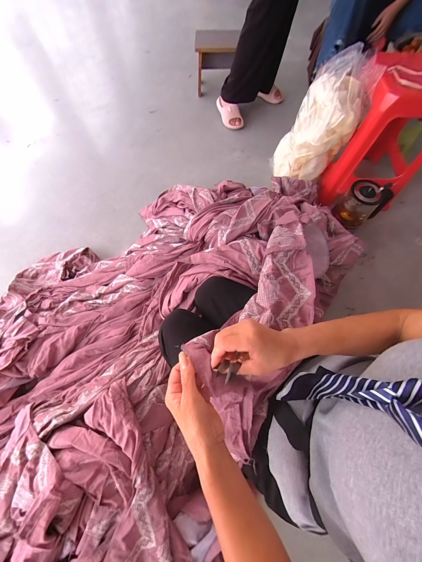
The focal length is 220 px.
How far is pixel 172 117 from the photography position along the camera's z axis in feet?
4.144

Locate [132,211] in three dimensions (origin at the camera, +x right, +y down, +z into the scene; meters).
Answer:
(-0.353, -0.311, 1.003)

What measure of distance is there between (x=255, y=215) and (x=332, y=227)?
0.994ft

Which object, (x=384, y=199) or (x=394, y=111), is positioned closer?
(x=394, y=111)

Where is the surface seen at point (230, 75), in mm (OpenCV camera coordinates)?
(101, -1070, 1160)

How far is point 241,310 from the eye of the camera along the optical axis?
0.500 meters

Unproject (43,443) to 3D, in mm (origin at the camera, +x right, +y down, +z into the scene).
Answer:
(-363, 351, 483)

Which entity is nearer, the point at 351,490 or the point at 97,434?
the point at 351,490

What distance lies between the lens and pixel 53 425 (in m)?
0.494

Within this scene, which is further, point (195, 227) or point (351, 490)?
point (195, 227)

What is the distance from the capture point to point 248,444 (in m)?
0.379

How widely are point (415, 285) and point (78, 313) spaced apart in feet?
3.959

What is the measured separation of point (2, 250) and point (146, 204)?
2.047 ft

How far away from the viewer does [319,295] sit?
0.724 meters

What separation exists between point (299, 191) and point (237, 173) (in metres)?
0.335

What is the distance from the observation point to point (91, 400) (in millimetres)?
529

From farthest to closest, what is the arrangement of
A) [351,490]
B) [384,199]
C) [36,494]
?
[384,199]
[36,494]
[351,490]

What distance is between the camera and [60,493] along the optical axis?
42.5 cm

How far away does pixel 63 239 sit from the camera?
3.143 feet

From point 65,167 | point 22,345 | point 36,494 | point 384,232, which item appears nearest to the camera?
point 36,494

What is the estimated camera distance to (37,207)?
1.026 m

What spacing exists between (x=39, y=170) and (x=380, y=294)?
5.359 feet

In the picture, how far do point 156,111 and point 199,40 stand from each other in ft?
1.338
